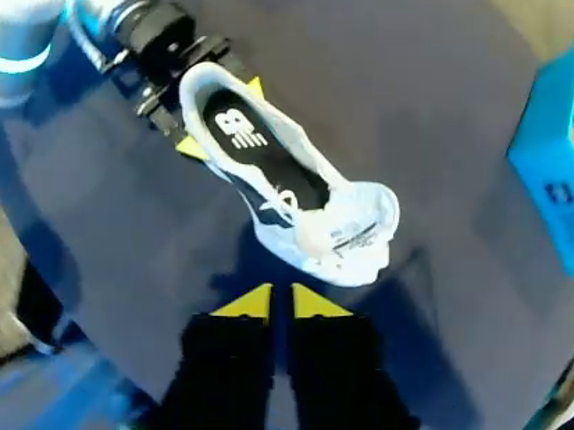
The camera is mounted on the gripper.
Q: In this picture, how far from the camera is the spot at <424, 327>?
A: 0.375 m or so.
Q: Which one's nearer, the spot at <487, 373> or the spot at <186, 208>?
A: The spot at <186, 208> is in front.
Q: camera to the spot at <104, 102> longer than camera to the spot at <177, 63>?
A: yes
